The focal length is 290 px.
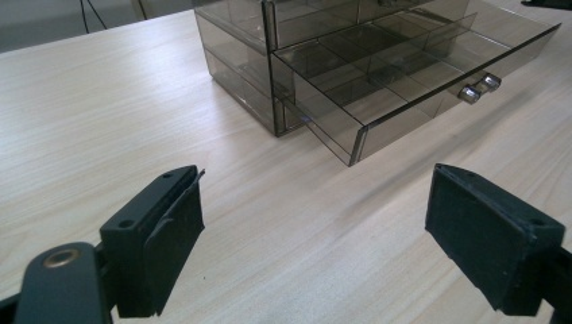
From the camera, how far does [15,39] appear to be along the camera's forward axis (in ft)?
3.407

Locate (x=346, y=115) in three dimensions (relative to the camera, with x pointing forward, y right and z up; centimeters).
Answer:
(15.9, 3.2, 2.5)

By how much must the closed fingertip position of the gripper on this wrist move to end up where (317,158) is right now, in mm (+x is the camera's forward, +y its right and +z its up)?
(111, 14, 10)

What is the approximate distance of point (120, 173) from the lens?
0.221 meters

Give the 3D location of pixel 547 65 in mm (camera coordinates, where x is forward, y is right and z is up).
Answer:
(310, 278, 103)

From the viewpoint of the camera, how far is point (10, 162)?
232mm

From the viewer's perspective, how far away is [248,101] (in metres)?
0.253

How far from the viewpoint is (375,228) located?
0.593ft

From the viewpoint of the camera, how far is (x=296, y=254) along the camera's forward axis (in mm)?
171

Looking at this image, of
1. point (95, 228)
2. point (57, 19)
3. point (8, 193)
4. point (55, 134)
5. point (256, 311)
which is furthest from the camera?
point (57, 19)

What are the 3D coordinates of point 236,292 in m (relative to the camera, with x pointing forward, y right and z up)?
(0.157, -0.027, -0.070)

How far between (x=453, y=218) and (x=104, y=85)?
1.128 ft

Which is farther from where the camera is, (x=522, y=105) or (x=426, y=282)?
(x=522, y=105)

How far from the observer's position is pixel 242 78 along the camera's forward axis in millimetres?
241

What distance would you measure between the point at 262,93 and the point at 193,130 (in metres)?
0.073

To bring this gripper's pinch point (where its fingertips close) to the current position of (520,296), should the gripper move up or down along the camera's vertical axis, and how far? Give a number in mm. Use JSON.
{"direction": "down", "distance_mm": 24}

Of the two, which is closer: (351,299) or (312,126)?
(351,299)

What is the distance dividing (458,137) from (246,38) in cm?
18.2

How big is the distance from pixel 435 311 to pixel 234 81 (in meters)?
0.222

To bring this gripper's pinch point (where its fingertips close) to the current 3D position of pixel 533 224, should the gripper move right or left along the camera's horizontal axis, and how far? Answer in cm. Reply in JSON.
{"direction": "right", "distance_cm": 4.4}

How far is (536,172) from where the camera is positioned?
20.7 centimetres

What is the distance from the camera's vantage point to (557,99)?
0.873 feet

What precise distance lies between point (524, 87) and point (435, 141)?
13.5 cm

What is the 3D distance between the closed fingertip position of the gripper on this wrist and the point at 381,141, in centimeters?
8.0

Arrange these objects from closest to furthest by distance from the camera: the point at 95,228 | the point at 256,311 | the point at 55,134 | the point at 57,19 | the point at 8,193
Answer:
the point at 256,311 < the point at 95,228 < the point at 8,193 < the point at 55,134 < the point at 57,19

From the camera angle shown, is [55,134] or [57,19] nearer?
[55,134]

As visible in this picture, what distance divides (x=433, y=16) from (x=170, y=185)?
0.950 ft
